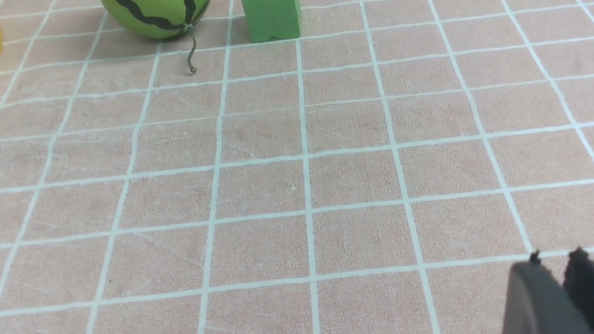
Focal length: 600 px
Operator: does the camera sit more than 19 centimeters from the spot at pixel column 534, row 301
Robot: No
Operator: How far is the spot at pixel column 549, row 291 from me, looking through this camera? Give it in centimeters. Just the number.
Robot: 9.5
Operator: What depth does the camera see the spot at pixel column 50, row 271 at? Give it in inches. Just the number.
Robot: 11.5
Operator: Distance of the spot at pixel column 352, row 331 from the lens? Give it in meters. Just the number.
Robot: 0.249
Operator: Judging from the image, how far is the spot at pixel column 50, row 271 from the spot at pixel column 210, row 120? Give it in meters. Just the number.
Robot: 0.123
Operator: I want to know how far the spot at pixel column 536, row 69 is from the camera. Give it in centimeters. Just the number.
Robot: 36.0
